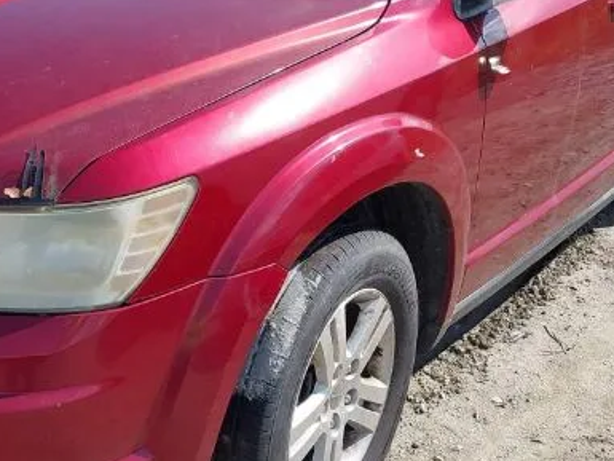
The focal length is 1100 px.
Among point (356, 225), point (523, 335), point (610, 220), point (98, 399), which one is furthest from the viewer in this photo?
point (610, 220)

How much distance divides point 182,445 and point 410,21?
1.15 m

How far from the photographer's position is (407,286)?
2678 mm

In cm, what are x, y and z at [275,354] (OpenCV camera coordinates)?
(-7, 25, 222)

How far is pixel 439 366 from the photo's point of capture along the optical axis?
362cm

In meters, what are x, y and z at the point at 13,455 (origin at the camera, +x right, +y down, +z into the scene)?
(-0.50, 0.39, 1.88)

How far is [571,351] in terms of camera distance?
12.5 ft

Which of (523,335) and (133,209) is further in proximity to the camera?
(523,335)

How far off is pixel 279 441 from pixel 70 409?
0.54 metres

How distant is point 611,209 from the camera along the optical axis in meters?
5.11

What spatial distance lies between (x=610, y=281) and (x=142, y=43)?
2.62 meters

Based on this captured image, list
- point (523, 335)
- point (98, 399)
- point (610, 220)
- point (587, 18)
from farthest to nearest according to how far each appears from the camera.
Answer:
point (610, 220) > point (523, 335) > point (587, 18) > point (98, 399)

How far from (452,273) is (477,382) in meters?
0.74

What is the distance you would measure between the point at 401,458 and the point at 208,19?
1375 millimetres

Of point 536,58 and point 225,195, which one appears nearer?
point 225,195

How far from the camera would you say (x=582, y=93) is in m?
3.39

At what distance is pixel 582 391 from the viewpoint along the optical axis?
3.57 metres

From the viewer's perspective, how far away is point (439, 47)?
2.66m

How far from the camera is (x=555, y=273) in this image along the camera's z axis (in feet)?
14.4

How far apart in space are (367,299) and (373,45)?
584mm

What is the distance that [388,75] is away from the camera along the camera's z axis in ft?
8.16

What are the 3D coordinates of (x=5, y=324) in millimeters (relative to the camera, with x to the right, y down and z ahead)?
(-520, 164, 1868)
